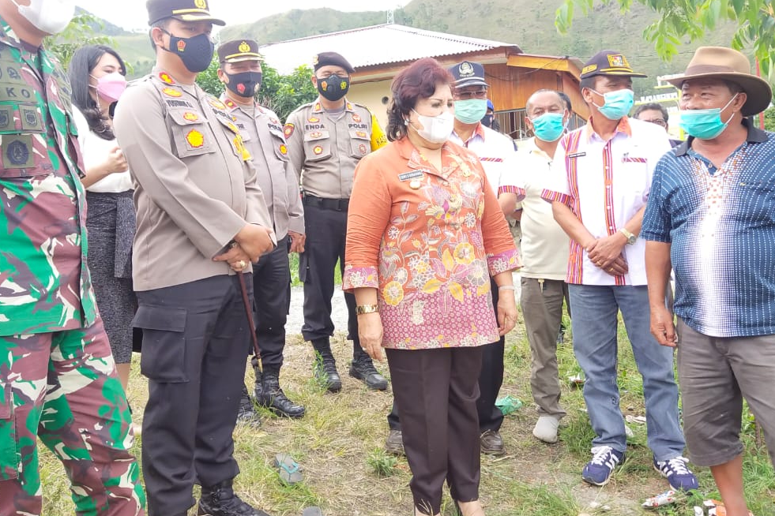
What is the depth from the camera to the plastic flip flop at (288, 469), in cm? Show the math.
Edges: (279, 453), (294, 484)
Physical size parallel to the image plane ≈ 17.7 cm
Size in the image = √((294 - 279)² + (484 - 453)²) = 34 px
Focal length ≈ 700 px
Distance = focal length × physical size / size in the image = 700 × 17.7 / 34 = 364.4 cm
